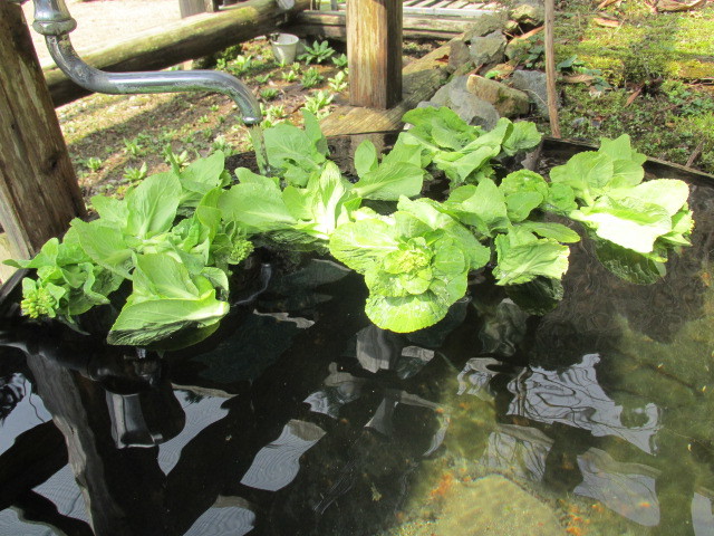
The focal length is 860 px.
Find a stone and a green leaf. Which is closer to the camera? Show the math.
Stone: at (465, 103), depth ≈ 168.5 cm
Green leaf: at (164, 318), depth ≈ 94.1 cm
Comparison: 94.1 < 168.5
Answer: green leaf
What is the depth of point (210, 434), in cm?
90.9
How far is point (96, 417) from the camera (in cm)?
92.1
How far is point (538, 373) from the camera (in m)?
0.949
